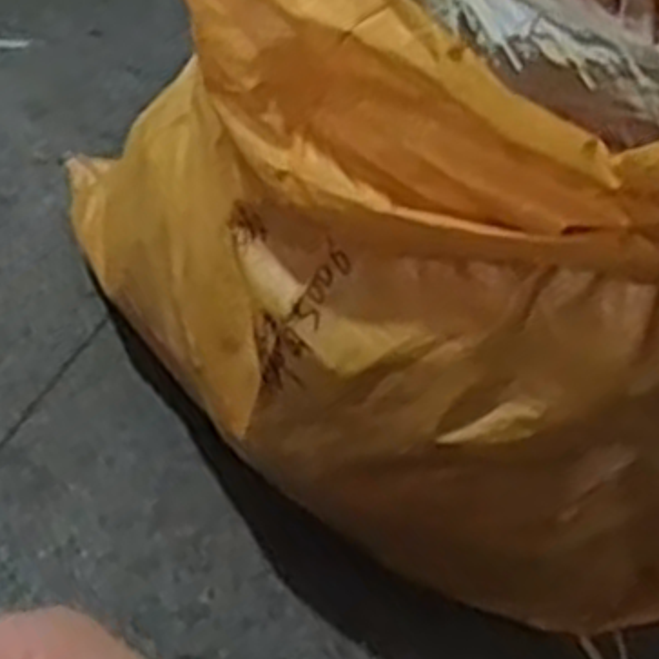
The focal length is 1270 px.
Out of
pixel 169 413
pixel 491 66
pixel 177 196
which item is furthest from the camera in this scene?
pixel 169 413

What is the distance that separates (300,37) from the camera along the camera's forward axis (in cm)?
103.7

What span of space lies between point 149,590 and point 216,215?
1.374ft

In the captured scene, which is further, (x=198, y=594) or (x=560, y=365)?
(x=198, y=594)

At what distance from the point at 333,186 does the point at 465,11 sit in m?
0.233

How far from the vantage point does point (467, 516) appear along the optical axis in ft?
4.187

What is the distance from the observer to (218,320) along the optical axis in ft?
4.175

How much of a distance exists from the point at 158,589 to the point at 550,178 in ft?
2.066

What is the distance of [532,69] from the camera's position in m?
1.159

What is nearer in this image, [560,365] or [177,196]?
[560,365]

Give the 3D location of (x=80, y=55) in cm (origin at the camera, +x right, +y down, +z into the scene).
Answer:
(-40.4, -44.7, 202.5)

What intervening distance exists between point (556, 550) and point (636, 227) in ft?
1.360

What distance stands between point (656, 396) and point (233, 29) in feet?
1.614

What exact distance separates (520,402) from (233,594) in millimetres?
426

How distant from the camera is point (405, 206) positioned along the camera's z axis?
1.131 metres

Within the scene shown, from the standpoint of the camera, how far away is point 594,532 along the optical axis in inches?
53.27

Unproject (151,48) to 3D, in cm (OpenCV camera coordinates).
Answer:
(-28.7, -45.6, 202.3)

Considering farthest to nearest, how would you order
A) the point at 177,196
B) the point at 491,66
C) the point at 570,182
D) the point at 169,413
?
the point at 169,413
the point at 177,196
the point at 491,66
the point at 570,182

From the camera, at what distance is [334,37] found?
1.014m

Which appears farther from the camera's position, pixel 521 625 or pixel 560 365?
pixel 521 625

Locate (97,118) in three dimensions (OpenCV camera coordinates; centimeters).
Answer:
(-35.0, -31.8, 188.2)

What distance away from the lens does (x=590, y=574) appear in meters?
1.405

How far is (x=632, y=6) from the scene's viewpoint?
1598mm
